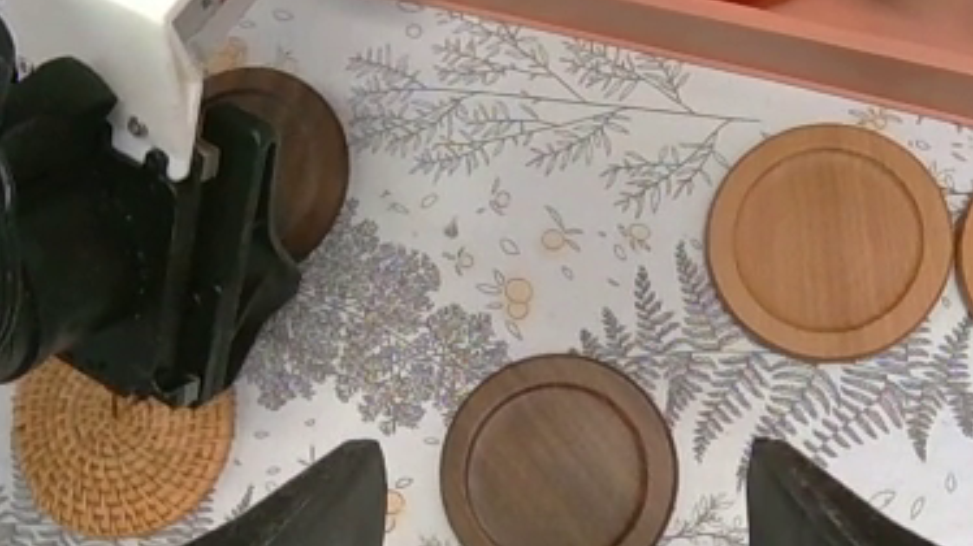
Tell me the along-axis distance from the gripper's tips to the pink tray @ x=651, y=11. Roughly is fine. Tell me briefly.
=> Approximately 0.25 metres.
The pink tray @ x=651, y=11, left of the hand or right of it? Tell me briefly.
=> I'd say right.
